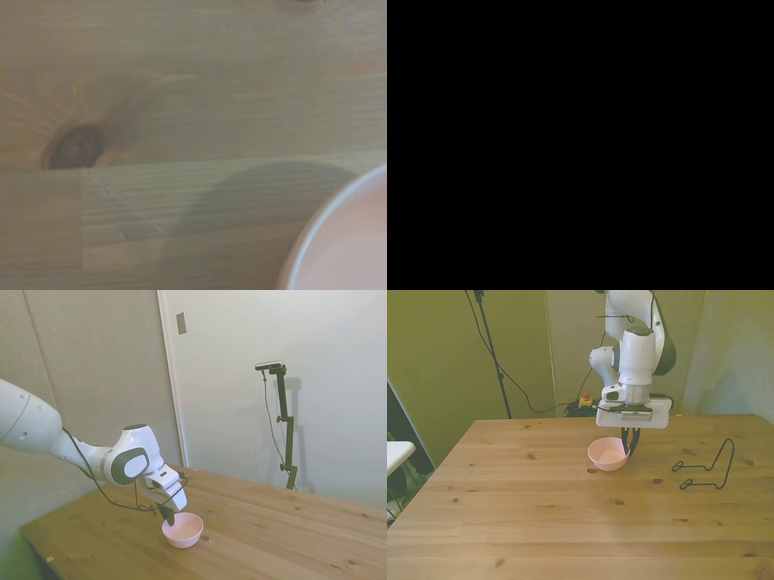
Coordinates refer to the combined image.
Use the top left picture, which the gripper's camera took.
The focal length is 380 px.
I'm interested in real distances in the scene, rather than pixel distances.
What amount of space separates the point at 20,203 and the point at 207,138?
0.327 ft

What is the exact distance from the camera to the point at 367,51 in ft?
0.706

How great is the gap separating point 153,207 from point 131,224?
13 mm

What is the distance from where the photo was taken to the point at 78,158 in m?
0.196

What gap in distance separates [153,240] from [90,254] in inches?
1.24

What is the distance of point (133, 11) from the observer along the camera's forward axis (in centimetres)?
21.5

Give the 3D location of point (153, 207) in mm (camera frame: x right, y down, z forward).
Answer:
(-20, 32, 192)

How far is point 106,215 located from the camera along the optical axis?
19.0cm

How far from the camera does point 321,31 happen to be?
217mm

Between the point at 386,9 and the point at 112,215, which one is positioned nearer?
the point at 112,215

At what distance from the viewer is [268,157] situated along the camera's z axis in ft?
0.654

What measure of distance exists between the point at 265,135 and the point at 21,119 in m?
0.128

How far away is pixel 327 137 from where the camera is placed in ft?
0.668

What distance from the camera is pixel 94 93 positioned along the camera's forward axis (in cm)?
20.3

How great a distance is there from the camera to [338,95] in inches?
8.23

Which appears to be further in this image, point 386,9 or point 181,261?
point 386,9

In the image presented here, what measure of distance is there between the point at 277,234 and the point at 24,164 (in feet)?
0.435

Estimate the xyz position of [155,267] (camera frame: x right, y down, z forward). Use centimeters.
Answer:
(-1.8, 6.0, 18.7)

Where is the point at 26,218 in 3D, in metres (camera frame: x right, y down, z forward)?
(-0.082, 0.036, 0.189)

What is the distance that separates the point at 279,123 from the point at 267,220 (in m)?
0.052
